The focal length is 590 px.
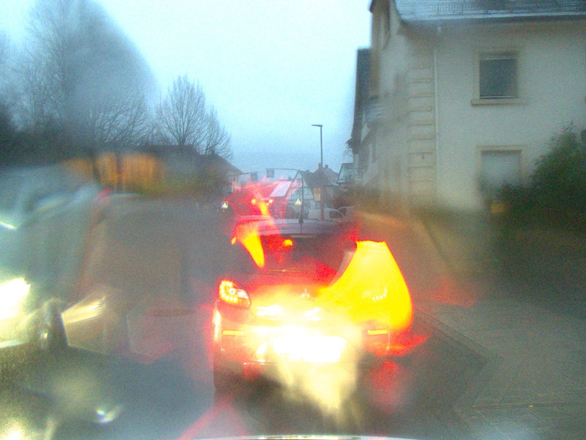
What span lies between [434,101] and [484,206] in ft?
10.6

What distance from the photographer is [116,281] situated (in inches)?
384

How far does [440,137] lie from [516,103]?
7.44 feet

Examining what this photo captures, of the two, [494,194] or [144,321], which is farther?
[494,194]

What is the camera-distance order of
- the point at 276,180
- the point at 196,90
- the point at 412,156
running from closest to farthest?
1. the point at 412,156
2. the point at 196,90
3. the point at 276,180

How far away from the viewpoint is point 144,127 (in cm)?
2997

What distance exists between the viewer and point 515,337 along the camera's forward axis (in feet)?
24.0

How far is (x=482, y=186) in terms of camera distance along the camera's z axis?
16652mm

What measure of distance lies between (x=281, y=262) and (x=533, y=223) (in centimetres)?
1160

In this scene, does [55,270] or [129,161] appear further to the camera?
[129,161]

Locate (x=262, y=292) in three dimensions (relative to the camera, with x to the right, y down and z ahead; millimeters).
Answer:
(-250, 571, 4905)

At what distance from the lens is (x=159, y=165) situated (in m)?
36.1

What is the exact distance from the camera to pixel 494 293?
10869mm

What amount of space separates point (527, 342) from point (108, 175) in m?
24.3

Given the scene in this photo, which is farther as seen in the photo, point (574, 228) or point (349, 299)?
point (574, 228)

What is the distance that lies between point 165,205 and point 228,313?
73196 mm

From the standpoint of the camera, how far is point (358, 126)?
32.3 meters

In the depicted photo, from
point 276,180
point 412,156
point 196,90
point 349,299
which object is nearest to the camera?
point 349,299

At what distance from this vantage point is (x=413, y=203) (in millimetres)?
16816

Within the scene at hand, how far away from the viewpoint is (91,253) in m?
7.69

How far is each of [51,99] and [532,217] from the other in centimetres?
2159

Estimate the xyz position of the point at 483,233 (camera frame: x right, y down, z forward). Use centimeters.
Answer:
(529, 35, 1655)

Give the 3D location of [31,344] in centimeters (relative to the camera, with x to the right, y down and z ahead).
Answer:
(-283, 128, 636)
